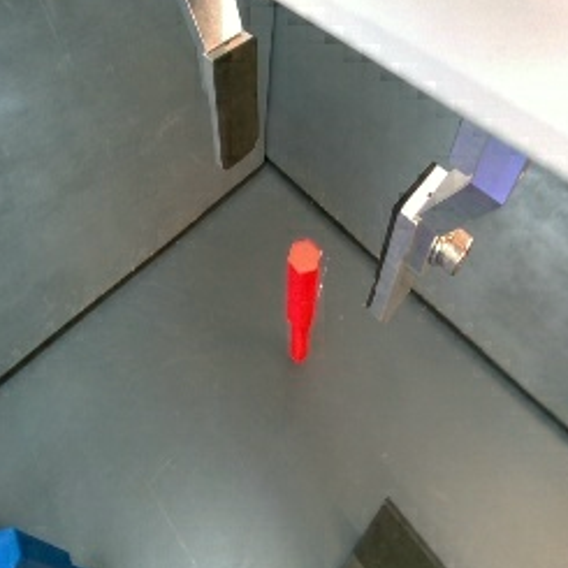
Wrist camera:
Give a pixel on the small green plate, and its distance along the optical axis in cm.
not in the image

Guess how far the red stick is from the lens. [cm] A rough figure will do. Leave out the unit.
26

